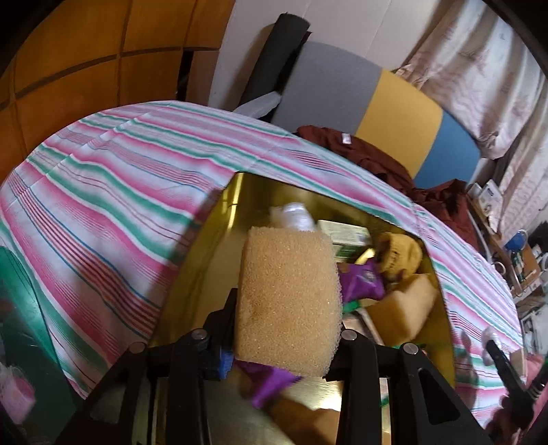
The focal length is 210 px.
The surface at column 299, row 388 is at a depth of 12.6 centimetres.
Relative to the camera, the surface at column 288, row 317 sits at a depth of 6.9 centimetres.
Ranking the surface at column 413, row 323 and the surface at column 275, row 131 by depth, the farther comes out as the surface at column 275, row 131.
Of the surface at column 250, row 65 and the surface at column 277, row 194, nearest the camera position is the surface at column 277, row 194.
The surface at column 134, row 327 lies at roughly 13.6 centimetres from the camera.
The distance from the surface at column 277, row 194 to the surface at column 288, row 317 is 18.7 centimetres.
